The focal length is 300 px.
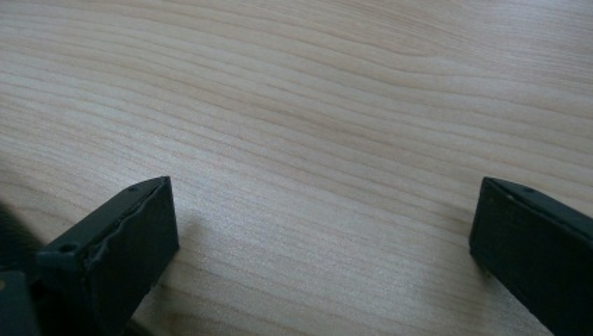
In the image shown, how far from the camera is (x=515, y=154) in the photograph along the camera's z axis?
10.8cm

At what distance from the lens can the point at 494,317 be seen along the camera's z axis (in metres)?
0.085

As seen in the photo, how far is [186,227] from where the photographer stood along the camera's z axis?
9.6 centimetres

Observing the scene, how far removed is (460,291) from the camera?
8.8 cm

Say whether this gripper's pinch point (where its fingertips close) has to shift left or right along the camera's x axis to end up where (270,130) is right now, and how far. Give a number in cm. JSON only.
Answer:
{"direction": "left", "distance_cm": 1.8}

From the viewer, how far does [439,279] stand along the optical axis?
89mm

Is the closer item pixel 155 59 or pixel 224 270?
pixel 224 270

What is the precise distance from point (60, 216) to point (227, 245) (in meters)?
0.056

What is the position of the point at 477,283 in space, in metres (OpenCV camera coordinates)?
(0.054, 0.034, 0.089)

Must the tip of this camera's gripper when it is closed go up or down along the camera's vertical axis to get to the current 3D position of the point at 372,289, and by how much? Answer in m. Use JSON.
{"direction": "down", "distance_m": 0.027}

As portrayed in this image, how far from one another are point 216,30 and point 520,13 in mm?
142

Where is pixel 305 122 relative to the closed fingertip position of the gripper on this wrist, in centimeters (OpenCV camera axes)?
(-0.5, -2.6, 0.2)

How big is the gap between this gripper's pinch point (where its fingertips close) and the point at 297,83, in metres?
0.045

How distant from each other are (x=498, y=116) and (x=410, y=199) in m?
0.052

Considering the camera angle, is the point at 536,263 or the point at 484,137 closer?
the point at 536,263

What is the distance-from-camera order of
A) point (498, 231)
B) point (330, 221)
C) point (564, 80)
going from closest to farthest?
point (498, 231) < point (330, 221) < point (564, 80)

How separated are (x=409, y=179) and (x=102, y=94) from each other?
12.2 centimetres

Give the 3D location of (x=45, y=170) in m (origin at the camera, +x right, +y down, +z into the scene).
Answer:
(-0.088, 0.000, 0.105)

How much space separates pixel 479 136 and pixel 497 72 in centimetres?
3.6

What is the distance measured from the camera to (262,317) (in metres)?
0.085

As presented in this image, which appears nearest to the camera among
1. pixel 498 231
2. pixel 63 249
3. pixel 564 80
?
pixel 63 249

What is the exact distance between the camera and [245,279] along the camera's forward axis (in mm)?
89

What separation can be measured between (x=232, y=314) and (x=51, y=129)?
0.097 metres

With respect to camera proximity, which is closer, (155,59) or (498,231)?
(498,231)

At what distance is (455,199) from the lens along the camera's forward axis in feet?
0.329

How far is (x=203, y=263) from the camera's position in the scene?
9.1 cm

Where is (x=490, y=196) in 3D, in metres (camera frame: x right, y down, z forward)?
(0.051, 0.007, 0.078)
